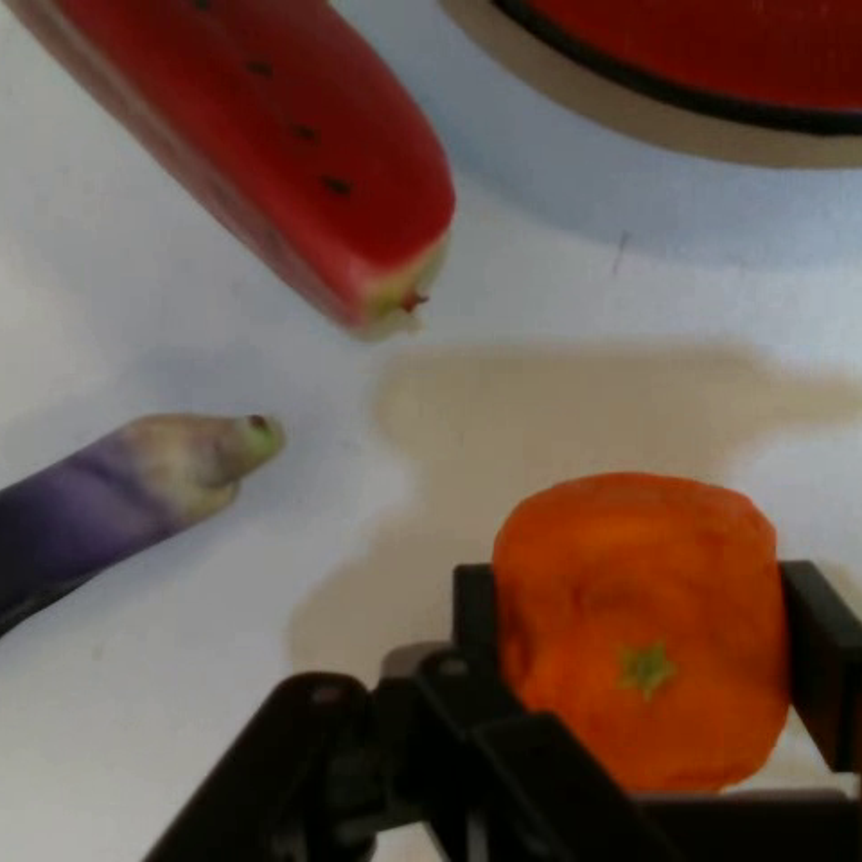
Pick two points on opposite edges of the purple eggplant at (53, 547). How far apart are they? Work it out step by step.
True size ~ 3.0 cm
Edges: (14, 483), (77, 586)
Size in pixels = sqrt((77 - 14)**2 + (586 - 483)**2) = 121 px
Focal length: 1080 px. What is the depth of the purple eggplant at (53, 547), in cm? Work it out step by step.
Distance from the camera = focal length * true size / size in pixels = 1080 * 3.0 / 121 = 26.8 cm
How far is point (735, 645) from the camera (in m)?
0.165
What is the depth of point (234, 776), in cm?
11.5
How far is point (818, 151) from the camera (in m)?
0.254
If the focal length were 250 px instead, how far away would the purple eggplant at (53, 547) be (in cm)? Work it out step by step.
Distance from the camera = focal length * true size / size in pixels = 250 * 3.0 / 121 = 6.2 cm
